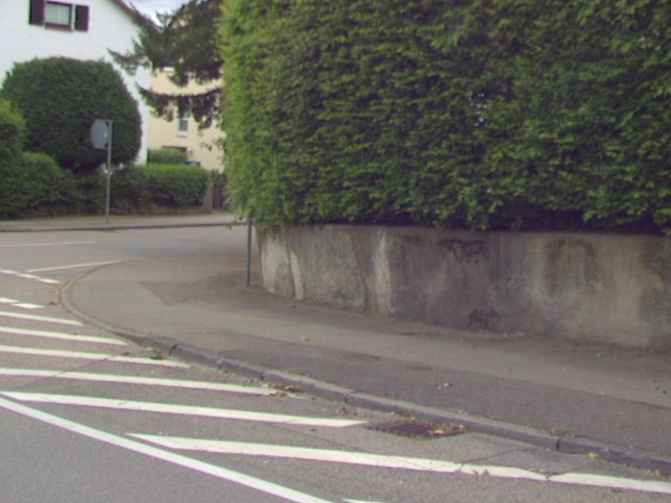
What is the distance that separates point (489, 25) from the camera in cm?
909

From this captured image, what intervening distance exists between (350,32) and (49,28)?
31.2m

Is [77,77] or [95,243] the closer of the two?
[95,243]

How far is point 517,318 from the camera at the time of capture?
968cm

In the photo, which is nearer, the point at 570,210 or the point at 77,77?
the point at 570,210

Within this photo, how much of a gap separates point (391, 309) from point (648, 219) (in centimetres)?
323

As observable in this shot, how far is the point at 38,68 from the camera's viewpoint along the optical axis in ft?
104

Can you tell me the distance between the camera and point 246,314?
11.9m

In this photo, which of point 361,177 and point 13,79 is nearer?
point 361,177

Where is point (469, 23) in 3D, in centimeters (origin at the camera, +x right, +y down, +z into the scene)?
(132, -218, 941)

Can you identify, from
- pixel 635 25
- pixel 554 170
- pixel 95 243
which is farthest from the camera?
pixel 95 243

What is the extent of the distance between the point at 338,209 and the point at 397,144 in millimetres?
1248

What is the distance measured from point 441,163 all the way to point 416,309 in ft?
5.38

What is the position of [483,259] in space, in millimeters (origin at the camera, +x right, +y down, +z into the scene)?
(1495, 70, 9869)

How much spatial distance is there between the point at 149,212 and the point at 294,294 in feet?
77.9

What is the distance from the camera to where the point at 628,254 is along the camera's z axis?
28.7 ft

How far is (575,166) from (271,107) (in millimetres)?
4625

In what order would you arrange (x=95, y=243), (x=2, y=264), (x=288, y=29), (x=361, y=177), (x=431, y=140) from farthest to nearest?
(x=95, y=243) → (x=2, y=264) → (x=288, y=29) → (x=361, y=177) → (x=431, y=140)

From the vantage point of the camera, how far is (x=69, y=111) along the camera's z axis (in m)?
31.5

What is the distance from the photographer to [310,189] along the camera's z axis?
477 inches

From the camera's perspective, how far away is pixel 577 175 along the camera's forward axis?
8794 millimetres

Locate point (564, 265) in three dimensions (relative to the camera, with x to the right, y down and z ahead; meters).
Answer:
(2.16, 0.12, 9.20)

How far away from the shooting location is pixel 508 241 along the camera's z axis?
9.60 metres
